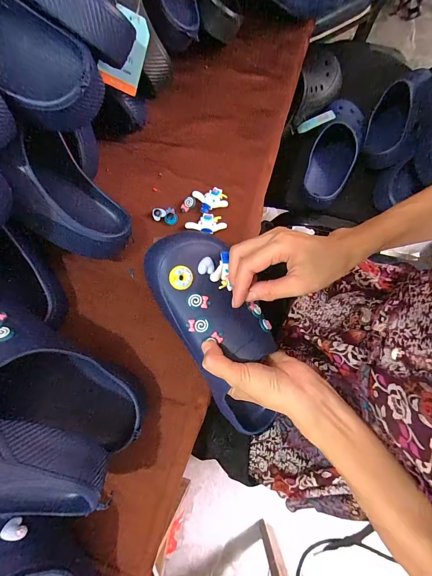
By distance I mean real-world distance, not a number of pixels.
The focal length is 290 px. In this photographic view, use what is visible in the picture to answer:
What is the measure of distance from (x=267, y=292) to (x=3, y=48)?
15.14 inches

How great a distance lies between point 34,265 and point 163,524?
358 millimetres

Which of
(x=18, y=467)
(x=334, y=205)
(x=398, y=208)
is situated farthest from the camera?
(x=334, y=205)

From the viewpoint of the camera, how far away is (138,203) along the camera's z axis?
1.487 ft

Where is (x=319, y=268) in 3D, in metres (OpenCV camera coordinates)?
(0.100, -0.018, 0.285)

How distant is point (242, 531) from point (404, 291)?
3.138 ft

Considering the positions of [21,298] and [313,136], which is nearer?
[21,298]

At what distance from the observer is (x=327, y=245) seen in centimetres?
28.9

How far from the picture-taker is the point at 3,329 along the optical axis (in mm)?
296

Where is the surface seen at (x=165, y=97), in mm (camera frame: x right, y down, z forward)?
(-85, -321, 496)

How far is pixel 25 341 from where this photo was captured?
0.968 ft

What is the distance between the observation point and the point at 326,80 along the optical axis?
0.68 meters

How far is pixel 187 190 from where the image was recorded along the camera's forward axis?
45.4 cm

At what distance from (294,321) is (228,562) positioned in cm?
89.6

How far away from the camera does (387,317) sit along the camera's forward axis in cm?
34.4

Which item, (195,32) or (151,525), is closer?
(151,525)

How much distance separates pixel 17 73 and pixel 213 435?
539mm

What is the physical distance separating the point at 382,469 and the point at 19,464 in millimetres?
314

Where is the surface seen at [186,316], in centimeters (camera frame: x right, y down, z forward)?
(-3.1, 3.1, 31.5)

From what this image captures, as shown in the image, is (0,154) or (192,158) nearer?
(0,154)

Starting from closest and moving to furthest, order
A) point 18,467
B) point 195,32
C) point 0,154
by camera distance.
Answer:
point 18,467 → point 0,154 → point 195,32

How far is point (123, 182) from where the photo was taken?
464mm

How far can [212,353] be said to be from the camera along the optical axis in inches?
11.15
